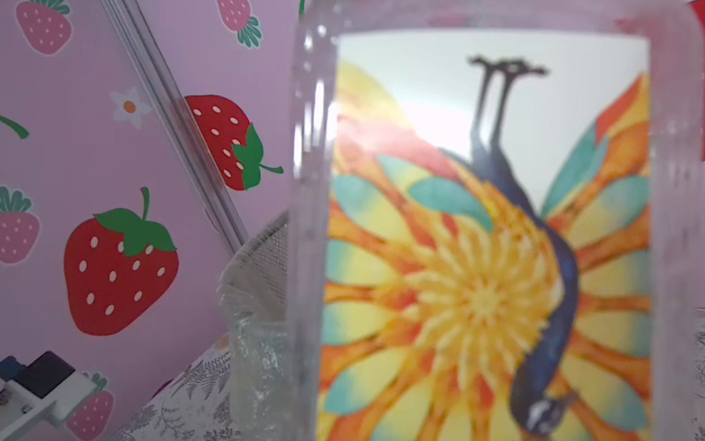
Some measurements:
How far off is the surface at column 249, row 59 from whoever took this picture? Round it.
83 cm
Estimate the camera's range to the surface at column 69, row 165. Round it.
86 cm
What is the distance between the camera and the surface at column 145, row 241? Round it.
93 cm
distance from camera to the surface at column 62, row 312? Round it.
85 cm
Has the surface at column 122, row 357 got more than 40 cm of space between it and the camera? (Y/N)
Y
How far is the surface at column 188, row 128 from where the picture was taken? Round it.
97 cm
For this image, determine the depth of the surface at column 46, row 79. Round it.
84 cm
